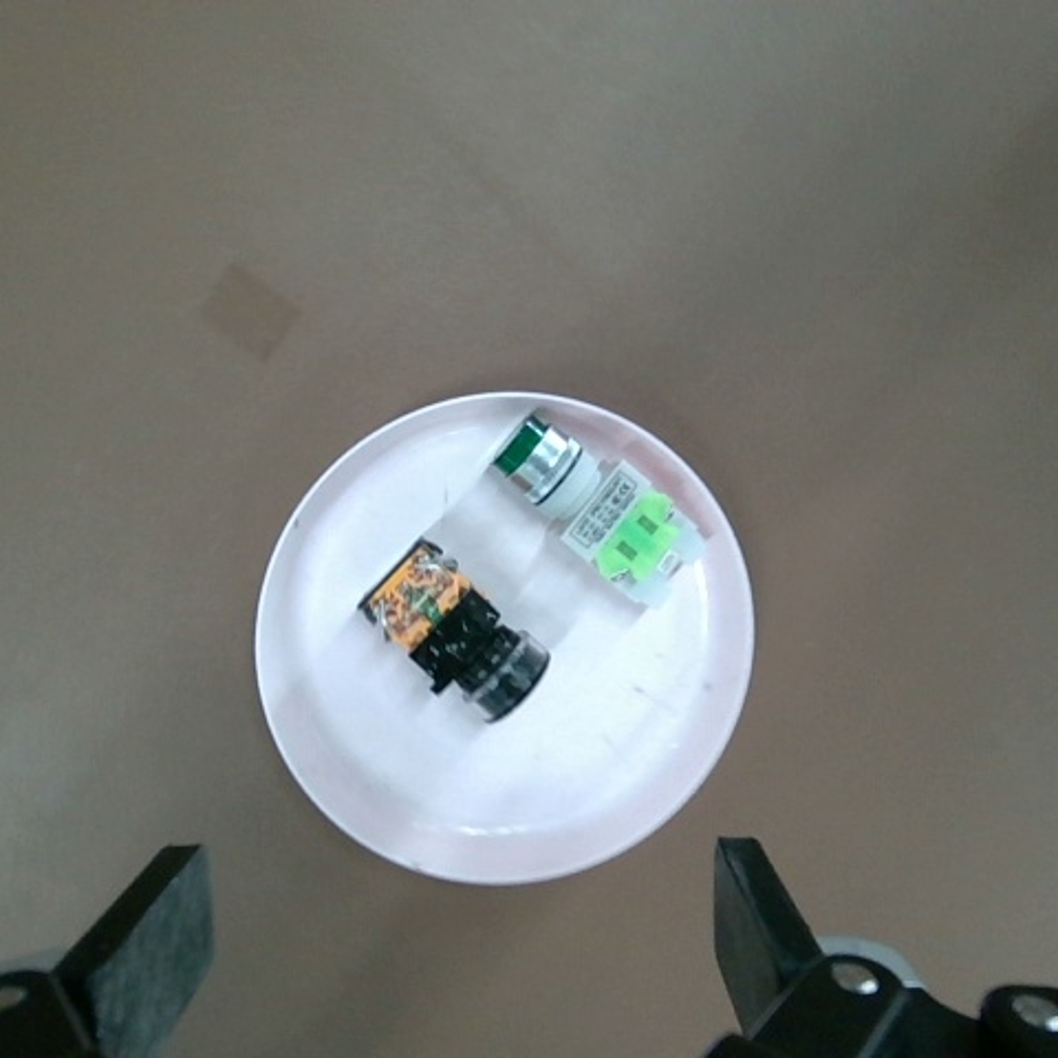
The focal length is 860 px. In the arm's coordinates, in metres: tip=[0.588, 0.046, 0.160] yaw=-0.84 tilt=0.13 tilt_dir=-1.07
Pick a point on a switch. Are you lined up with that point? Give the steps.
Switch: at (446, 629)
Where the gripper would land: (442, 671)
Gap right in the picture: about 0.001 m
Gap up in the picture: about 0.015 m
Picture right, in the arm's axes = (cos(yaw), sin(yaw)) = (cos(-0.84), sin(-0.84)) = (0.667, -0.745)
Picture up, in the arm's axes = (-sin(yaw), cos(yaw)) = (0.745, 0.667)
Move = gap right * picture right + gap up * picture up = 0.001 * (0.667, -0.745) + 0.015 * (0.745, 0.667) = (0.012, 0.009) m
New position = tip + move = (0.588, 0.046) + (0.012, 0.009) = (0.600, 0.055) m
Length of the move = sqrt(0.012^2 + 0.009^2) = 0.015 m
Lined up (within 0.02 m)? 0.015 < 0.02, so yes
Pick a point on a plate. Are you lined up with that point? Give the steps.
Plate: at (338, 763)
Where the gripper would land: (442, 671)
Gap right in the picture: about -0.040 m
Gap up in the picture: about -0.041 m
Picture right, in the arm's axes = (cos(yaw), sin(yaw)) = (cos(-0.84), sin(-0.84)) = (0.667, -0.745)
Picture up, in the arm's axes = (-sin(yaw), cos(yaw)) = (0.745, 0.667)
Move = gap right * picture right + gap up * picture up = -0.040 * (0.667, -0.745) + (-0.041) * (0.745, 0.667) = (-0.057, 0.002) m
New position = tip + move = (0.588, 0.046) + (-0.057, 0.002) = (0.531, 0.048) m
Length of the move = sqrt((-0.057)^2 + 0.002^2) = 0.057 m
Lined up (within 0.02 m)? 0.057 >= 0.02, so no
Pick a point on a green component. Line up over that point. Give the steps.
Green component: at (596, 503)
Where the gripper would land: (442, 671)
Gap right in the picture: about 0.056 m
Gap up in the picture: about 0.058 m
Picture right, in the arm's axes = (cos(yaw), sin(yaw)) = (cos(-0.84), sin(-0.84)) = (0.667, -0.745)
Picture up, in the arm's axes = (-sin(yaw), cos(yaw)) = (0.745, 0.667)
Move = gap right * picture right + gap up * picture up = 0.056 * (0.667, -0.745) + 0.058 * (0.745, 0.667) = (0.081, -0.003) m
New position = tip + move = (0.588, 0.046) + (0.081, -0.003) = (0.669, 0.043) m
Length of the move = sqrt(0.081^2 + (-0.003)^2) = 0.081 m
Lined up before the move (within 0.02 m)? 0.081 >= 0.02, so no
